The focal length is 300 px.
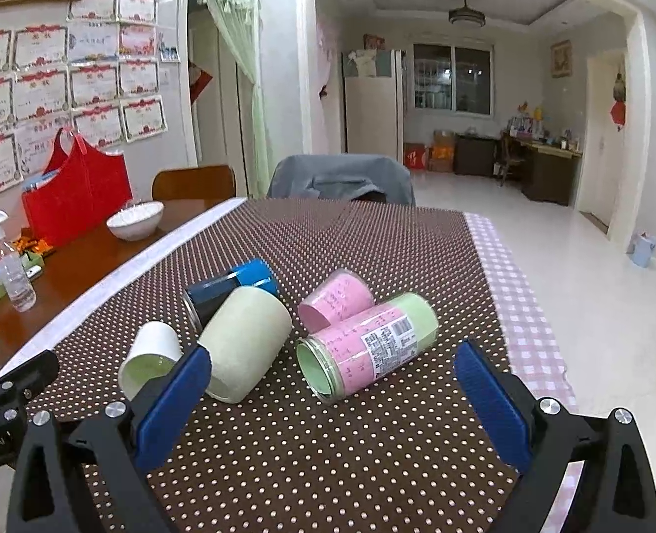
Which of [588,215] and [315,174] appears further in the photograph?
[588,215]

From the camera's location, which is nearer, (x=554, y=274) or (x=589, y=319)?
(x=589, y=319)

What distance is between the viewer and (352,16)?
3361 millimetres

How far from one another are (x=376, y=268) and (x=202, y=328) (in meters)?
0.282

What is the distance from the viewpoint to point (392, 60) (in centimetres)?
302.0

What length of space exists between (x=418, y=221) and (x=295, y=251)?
0.949 ft

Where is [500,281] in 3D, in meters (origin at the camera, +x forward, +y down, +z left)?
(0.431, 0.025, -0.275)

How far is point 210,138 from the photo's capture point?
2.254 metres

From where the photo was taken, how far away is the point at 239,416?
10.05 inches

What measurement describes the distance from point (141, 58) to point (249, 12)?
3.930 ft

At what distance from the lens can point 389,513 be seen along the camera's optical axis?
0.169 meters

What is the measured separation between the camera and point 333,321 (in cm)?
31.9

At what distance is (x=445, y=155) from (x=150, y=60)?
4.212m

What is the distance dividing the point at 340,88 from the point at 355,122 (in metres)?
0.503

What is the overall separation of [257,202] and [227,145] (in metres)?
1.819

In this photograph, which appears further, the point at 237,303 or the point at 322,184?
the point at 322,184

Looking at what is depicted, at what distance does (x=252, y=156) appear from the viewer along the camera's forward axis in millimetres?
2380

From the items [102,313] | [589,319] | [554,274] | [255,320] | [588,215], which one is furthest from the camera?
[588,215]

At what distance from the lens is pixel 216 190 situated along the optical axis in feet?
3.396

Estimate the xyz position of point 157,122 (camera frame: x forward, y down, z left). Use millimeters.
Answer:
(1234, -720, 862)

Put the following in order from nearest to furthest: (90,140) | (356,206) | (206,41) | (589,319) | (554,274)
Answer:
1. (356,206)
2. (90,140)
3. (589,319)
4. (554,274)
5. (206,41)

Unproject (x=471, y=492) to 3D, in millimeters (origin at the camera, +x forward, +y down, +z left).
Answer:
(171, 180, -112)

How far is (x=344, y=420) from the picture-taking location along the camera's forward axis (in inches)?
9.95
